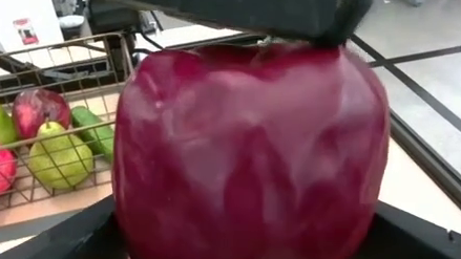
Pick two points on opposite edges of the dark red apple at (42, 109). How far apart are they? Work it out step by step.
Real span ~ 7.3 cm
Opposite edges: (13, 119), (66, 103)
Apparent span = sqrt((66 - 13)**2 + (119 - 103)**2) = 55 px
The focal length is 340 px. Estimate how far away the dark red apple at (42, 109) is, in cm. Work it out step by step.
Depth = focal length * real span / apparent span = 340 * 7.3 / 55 = 45.1 cm
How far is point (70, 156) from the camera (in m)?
0.418
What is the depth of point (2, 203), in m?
0.442
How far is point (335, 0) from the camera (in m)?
0.062
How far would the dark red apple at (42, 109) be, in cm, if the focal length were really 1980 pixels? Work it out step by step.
Depth = focal length * real span / apparent span = 1980 * 7.3 / 55 = 262.8 cm
